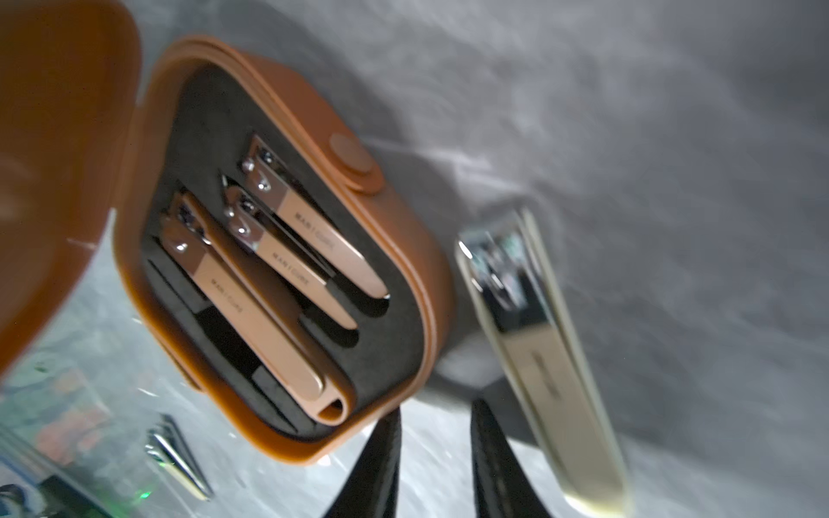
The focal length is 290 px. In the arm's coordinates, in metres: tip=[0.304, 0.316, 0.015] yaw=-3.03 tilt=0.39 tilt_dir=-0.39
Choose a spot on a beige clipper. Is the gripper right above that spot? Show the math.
Beige clipper: pixel (539, 358)
Spot straight below the gripper: (426, 406)
Offset right in the picture ≈ 0.032 m
Offset up in the picture ≈ 0.032 m
Picture right, in the arm's axes = (cos(yaw), sin(yaw)) = (cos(-3.03), sin(-3.03)) = (-0.994, -0.111)
Picture up, in the arm's axes = (-sin(yaw), cos(yaw)) = (0.111, -0.994)
Move = offset right × picture right + offset up × picture up = 0.032 × (-0.994, -0.111) + 0.032 × (0.111, -0.994) = (-0.028, -0.035) m
Goal = tip + move = (0.304, 0.316) + (-0.028, -0.035) = (0.276, 0.281) m
Length of the move = √((-0.028)² + (-0.035)²) = 0.045 m
Lined up (within 0.02 m)? 0.045 ≥ 0.02, so no
